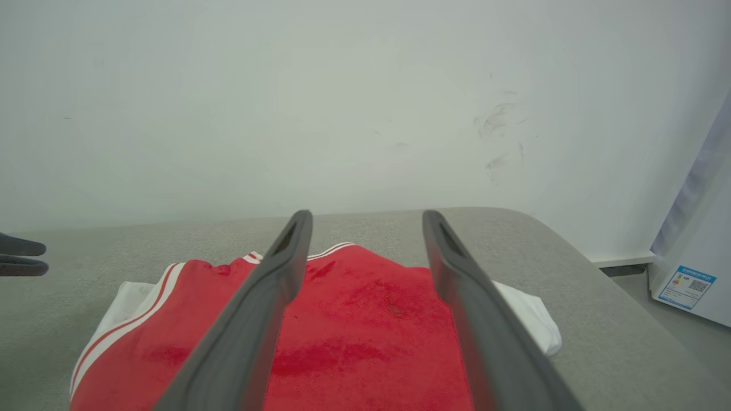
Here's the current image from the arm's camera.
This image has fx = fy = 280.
> Give the depth of the pale wall at (343, 103) relative to the camera.
Options: 111 cm | 53 cm | 233 cm | 25 cm
53 cm
> From the camera, how far is the point at (380, 150)?
Options: 58 cm | 358 cm | 195 cm | 106 cm
58 cm
> Is the point at (294, 312) less than 10 cm out from the lens?
Options: Yes | No
No
> between the point at (120, 96) and the red cloth at (366, 319) which is further from camera
Options: the red cloth at (366, 319) | the point at (120, 96)
the point at (120, 96)
